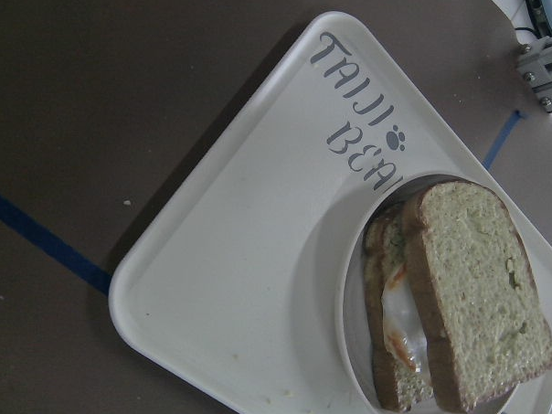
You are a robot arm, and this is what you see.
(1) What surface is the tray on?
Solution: The tray is on a dark brown surface with blue tape on it.
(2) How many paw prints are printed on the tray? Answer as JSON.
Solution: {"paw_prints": 1}
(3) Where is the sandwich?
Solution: The sandwich is in a round bowl on the white tray.
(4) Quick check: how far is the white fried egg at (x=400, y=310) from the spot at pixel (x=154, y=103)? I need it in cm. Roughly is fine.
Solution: 21 centimetres
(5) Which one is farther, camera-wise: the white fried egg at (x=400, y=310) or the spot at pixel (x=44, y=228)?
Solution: The white fried egg at (x=400, y=310)
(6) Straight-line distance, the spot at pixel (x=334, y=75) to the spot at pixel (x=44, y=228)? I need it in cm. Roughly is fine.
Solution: 22 centimetres
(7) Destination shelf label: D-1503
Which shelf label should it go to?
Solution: D-1503
